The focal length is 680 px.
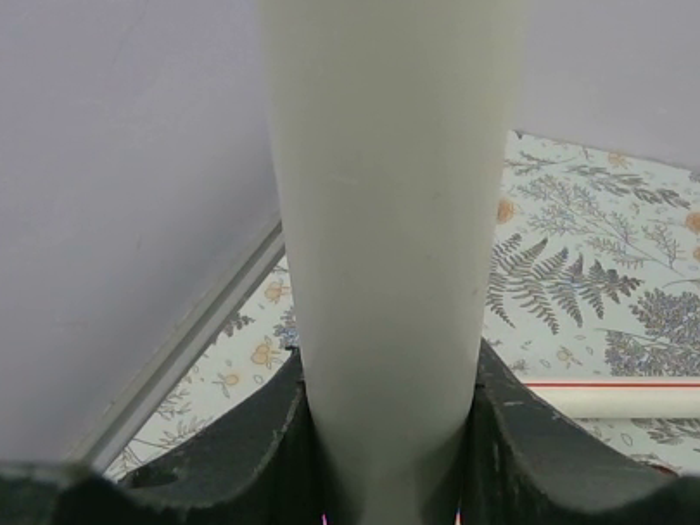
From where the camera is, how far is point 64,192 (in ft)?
1.345

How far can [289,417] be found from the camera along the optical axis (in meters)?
0.100

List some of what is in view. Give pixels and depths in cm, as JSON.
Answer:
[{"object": "white frame pipe", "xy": [396, 190], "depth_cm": 7.2}]

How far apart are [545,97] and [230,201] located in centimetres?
29.5

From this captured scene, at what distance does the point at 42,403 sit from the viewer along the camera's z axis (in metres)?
0.434

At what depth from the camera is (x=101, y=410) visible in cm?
48.3

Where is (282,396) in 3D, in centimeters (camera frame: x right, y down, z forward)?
(-1.0, 2.1, 10.7)

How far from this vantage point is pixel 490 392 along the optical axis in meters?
0.106

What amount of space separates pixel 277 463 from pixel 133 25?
395mm

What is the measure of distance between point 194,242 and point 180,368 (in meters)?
0.113

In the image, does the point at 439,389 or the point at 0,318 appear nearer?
the point at 439,389

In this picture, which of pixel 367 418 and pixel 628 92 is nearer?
pixel 367 418

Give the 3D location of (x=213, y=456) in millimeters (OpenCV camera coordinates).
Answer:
(-17, 24, 84)

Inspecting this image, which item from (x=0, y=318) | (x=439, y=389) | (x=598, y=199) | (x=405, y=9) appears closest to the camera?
(x=405, y=9)

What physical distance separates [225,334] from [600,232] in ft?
0.984

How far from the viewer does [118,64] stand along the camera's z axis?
1.379ft

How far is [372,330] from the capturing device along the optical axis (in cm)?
8.5

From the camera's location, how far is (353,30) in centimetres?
6.2
